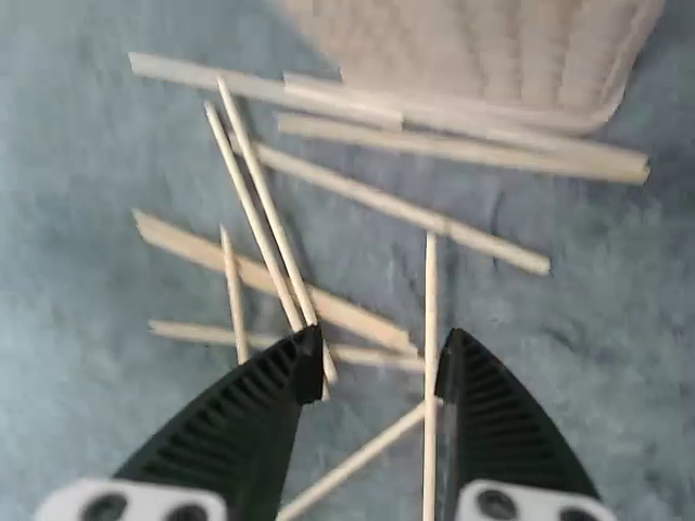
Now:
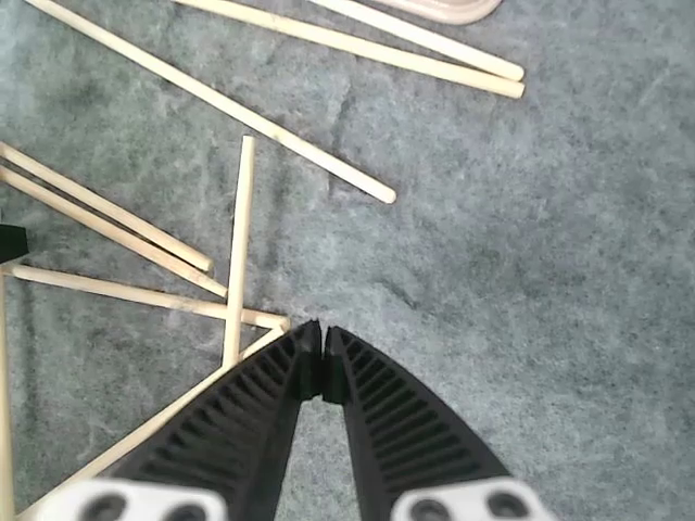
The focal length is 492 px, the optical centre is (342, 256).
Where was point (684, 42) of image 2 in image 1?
out of view
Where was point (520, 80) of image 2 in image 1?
[644, 170]
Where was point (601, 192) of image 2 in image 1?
out of view
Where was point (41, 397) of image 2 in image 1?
hidden
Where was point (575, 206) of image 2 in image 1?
out of view
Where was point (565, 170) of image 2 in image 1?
[691, 233]
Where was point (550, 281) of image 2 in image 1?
[690, 322]
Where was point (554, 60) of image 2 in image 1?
[669, 147]
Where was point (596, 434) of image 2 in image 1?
out of view
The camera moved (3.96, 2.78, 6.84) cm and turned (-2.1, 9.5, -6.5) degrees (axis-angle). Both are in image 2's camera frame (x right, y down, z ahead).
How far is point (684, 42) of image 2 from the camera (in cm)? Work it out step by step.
Same point in image 1: out of view, so can't triangulate
Depth ≈ 17.2 cm
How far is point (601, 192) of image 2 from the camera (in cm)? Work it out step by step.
Same point in image 1: out of view, so can't triangulate
Depth ≈ 17.7 cm
